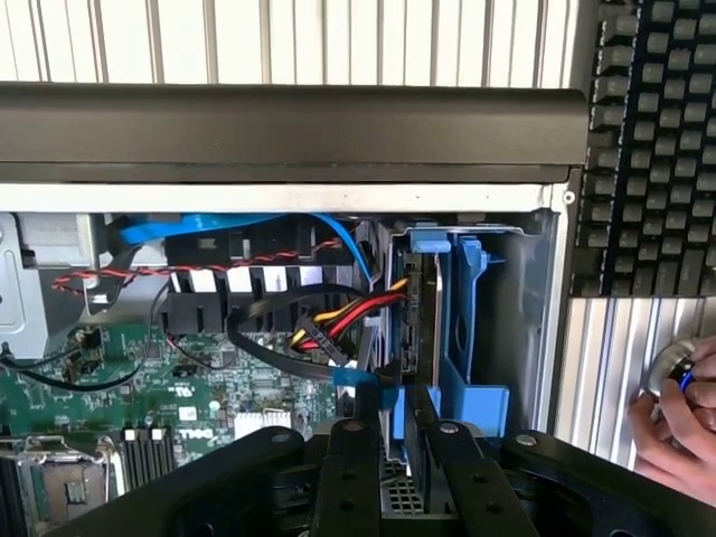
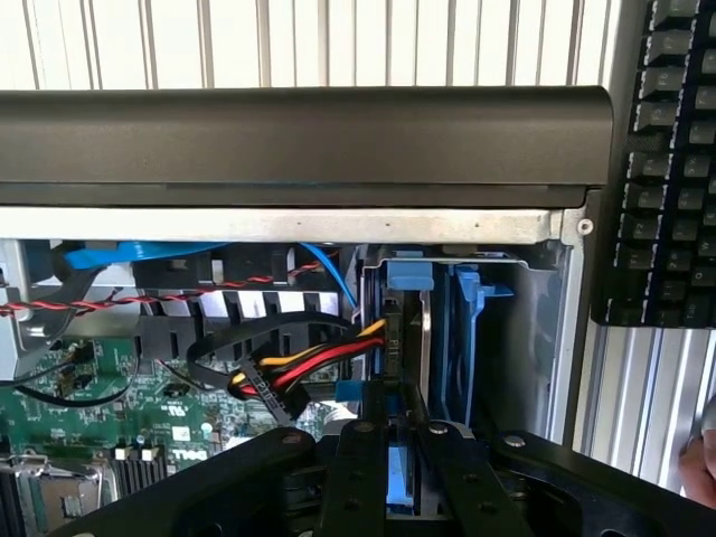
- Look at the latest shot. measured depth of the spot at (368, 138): 13.4 cm
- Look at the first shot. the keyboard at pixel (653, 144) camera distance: 31.3 cm
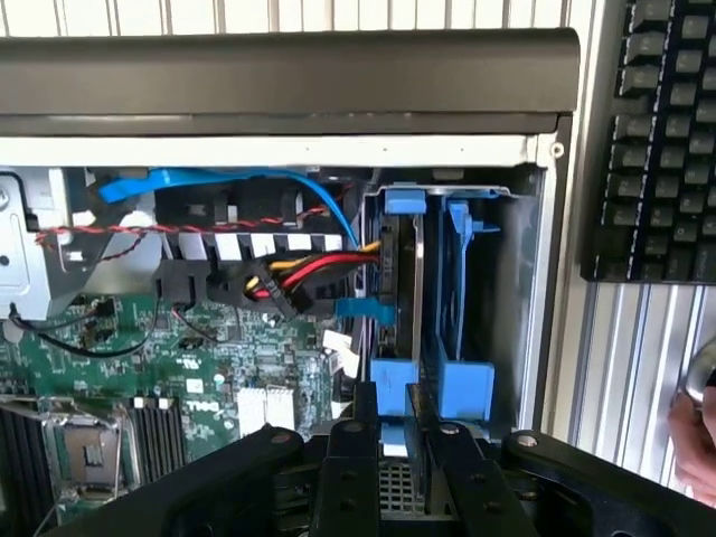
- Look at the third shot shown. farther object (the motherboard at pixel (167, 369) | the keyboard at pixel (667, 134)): the motherboard
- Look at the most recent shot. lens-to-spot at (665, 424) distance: 36.2 cm
